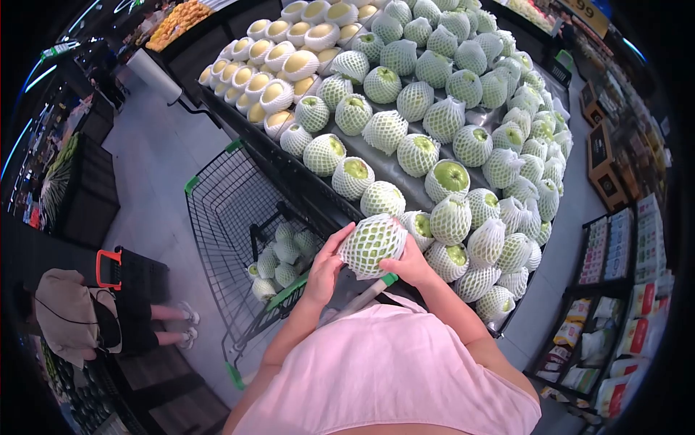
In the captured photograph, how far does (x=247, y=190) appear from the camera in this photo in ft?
3.63

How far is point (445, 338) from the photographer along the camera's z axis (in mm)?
252

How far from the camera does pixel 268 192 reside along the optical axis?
3.648 feet

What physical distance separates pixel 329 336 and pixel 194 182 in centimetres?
92.2

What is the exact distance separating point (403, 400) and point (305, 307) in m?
0.22

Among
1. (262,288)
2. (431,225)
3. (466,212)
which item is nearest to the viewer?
(466,212)

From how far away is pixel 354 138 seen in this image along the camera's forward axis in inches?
22.76

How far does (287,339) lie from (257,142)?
2.109 feet

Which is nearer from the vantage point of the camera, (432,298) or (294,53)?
(432,298)

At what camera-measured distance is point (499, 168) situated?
39.4cm

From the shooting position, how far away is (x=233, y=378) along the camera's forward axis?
42.8 cm

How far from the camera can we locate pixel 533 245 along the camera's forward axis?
391mm

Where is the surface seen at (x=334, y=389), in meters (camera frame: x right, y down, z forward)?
(-0.009, 0.197, 0.200)

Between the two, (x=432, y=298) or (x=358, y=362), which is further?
(x=432, y=298)

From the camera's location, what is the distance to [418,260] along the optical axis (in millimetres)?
347

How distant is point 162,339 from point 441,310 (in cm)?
156.5

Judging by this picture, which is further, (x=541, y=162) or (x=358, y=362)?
(x=541, y=162)

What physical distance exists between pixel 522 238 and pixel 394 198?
323 millimetres

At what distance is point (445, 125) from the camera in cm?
43.4

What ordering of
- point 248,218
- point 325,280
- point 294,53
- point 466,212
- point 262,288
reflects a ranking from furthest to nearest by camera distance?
point 248,218 → point 262,288 → point 294,53 → point 466,212 → point 325,280

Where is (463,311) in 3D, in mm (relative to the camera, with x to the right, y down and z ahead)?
(228, 175, 347)

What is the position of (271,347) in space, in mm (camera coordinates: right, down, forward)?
(-137, 251, 365)

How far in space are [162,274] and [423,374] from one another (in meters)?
1.92
